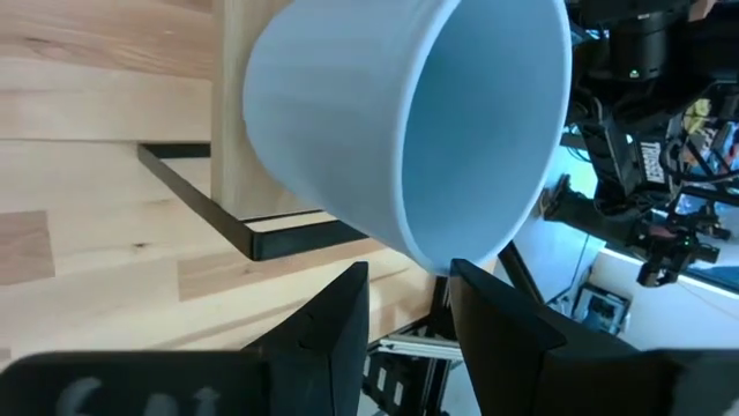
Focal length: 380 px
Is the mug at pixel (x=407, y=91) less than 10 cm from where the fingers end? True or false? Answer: True.
